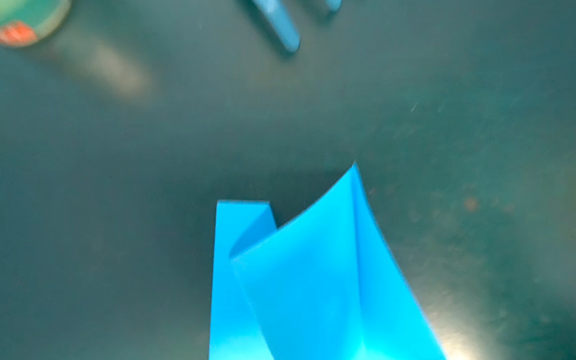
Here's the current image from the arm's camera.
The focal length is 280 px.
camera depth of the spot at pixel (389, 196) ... 149mm.
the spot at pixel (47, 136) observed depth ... 199mm.
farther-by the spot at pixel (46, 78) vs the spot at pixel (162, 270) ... 30mm.
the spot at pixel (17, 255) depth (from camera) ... 195mm.
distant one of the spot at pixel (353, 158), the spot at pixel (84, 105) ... The spot at pixel (84, 105).
